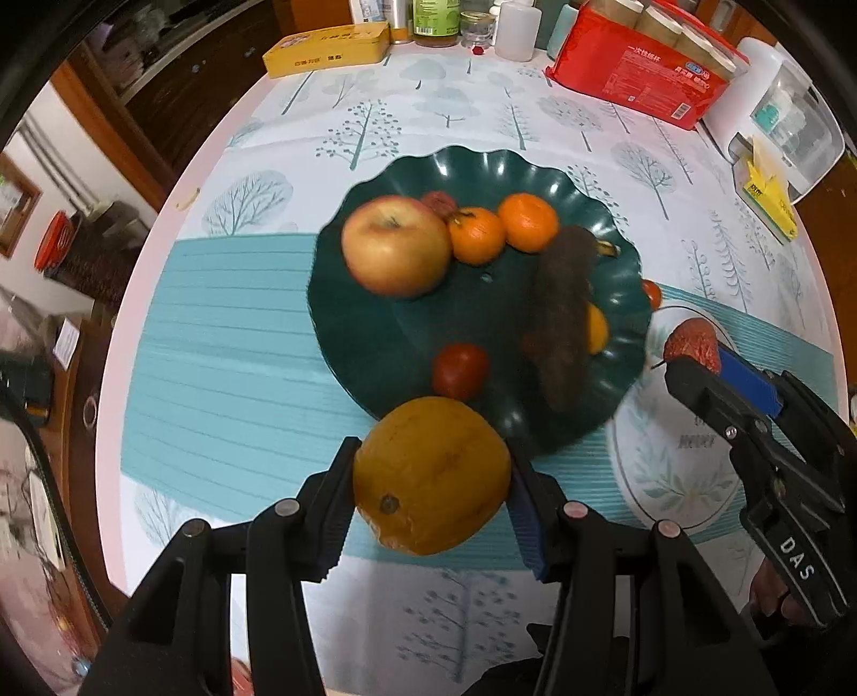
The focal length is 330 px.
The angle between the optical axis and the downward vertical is 17°.
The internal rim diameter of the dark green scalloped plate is 9.0 inches.
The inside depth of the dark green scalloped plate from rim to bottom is 0.8 inches.
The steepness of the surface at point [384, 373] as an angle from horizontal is 27°.
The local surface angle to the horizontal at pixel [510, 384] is 8°.
